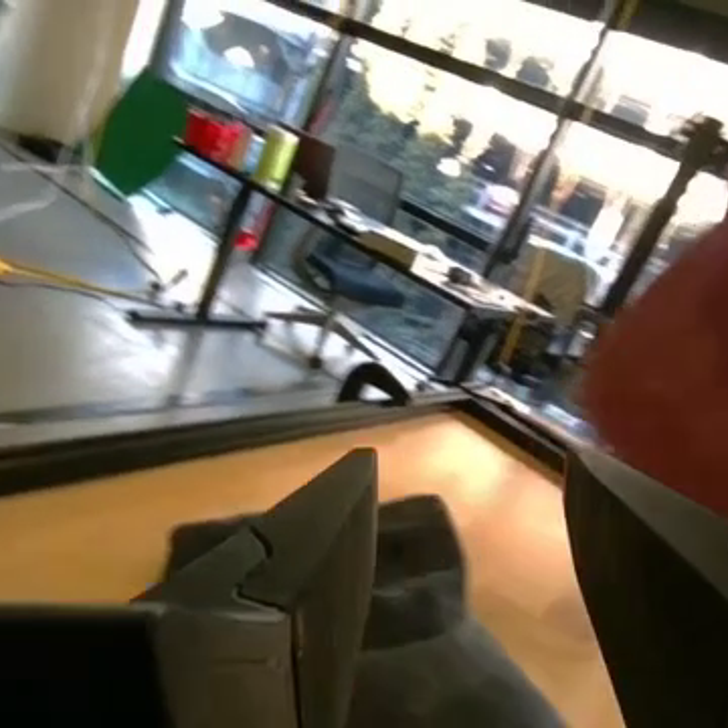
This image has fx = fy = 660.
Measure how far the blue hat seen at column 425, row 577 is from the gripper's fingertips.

Approx. 25.8 cm.

